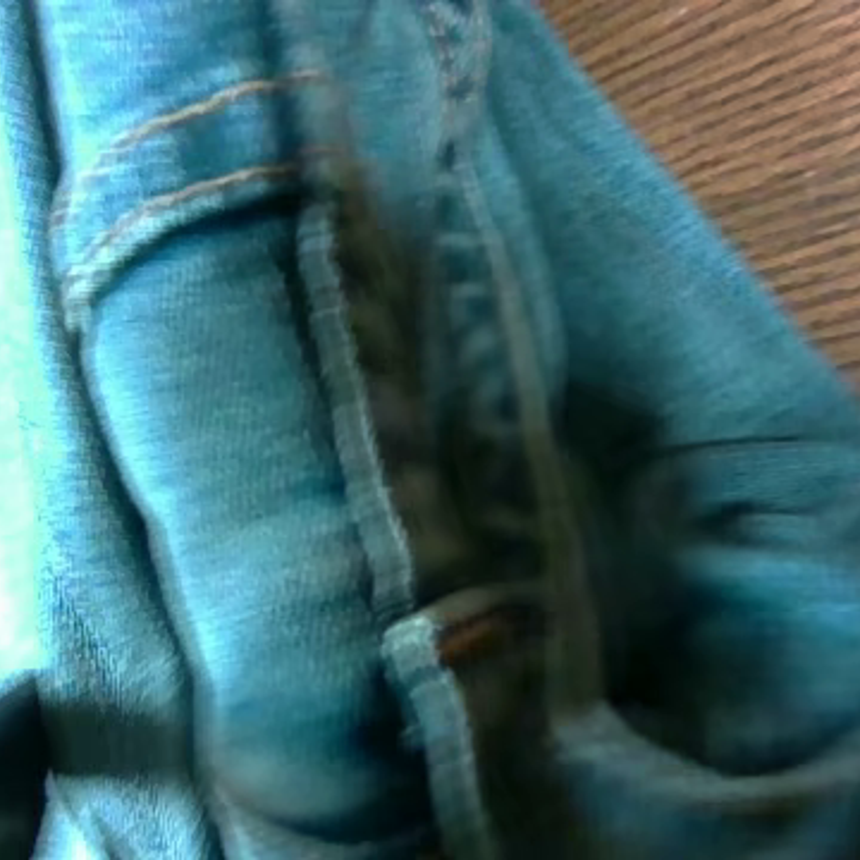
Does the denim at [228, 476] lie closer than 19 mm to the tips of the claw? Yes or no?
No

